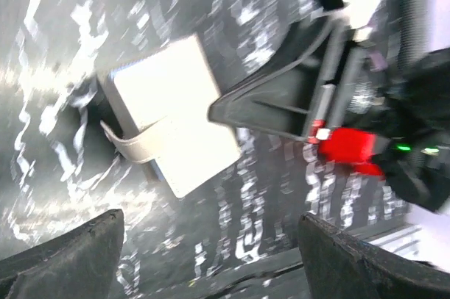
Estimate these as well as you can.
### teleop here, will the wallet fit between the pads at 1 inch open?
nope

